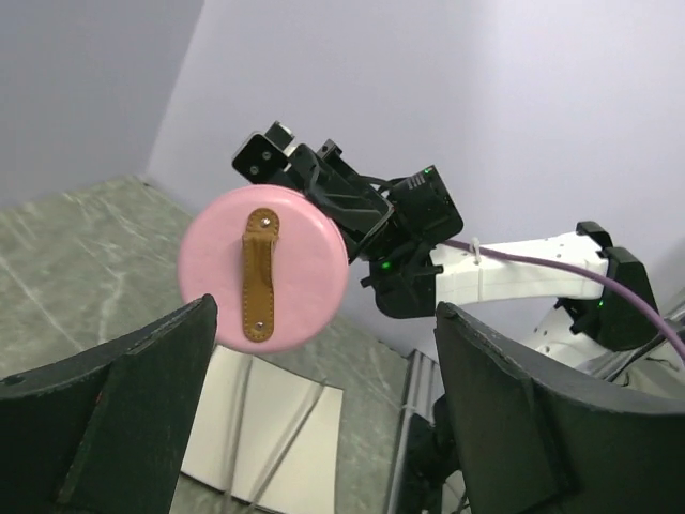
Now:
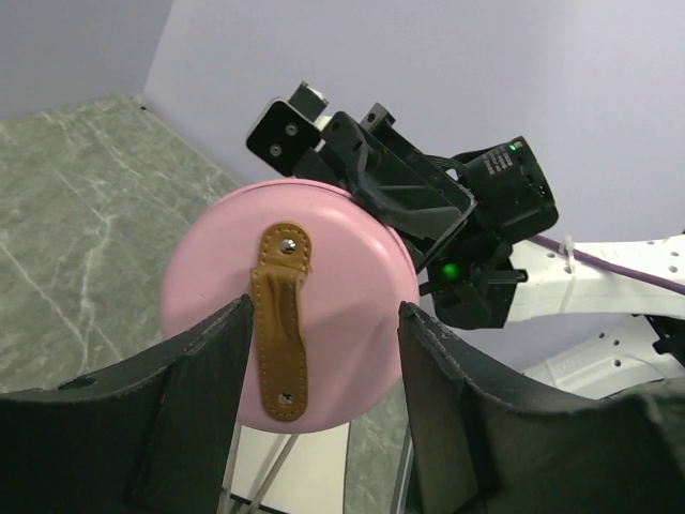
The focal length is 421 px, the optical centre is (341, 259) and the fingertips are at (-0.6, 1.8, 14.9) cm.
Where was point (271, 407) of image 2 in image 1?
[249, 332]
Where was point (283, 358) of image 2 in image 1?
[258, 297]
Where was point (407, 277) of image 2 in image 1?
[339, 249]
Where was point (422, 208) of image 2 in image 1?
[352, 208]
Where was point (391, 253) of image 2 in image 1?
[328, 231]
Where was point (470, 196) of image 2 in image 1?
[388, 204]
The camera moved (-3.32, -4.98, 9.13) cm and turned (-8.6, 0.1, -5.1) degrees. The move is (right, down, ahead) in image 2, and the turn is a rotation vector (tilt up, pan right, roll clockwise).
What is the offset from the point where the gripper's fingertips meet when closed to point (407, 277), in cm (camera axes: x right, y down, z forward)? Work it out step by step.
In image 1: (339, 249)
Lens distortion: small
Corrected for the turn = (339, 249) rotated by (8.6, -0.1, 5.1) degrees = (342, 185)
Disparity in y = 185 - 277 = -92 px
Pixels from centre = 185 - 259 = -74 px
Depth = (focal length × move down - pixels from centre × move ahead) / disparity = (421 × (-4.98) - (-74) × 9.13) / (-92) = (-2096.58 - (-675.62)) / (-92) = -1420.96 / (-92) = 15.4 cm
Right of the camera = (x - centre x) × depth / focal length = (407 - 341) × 15.4 / 421 = 2.4 cm
Down from the camera = (y - centre y) × depth / focal length = (277 - 259) × 15.4 / 421 = 0.7 cm
From the fingertips = (right, down, depth) - fingertips = (2.4, 0.7, 15.4) - (-0.6, 1.8, 14.9) = (3.0, -1.1, 0.5) cm
Between the fingers? maybe
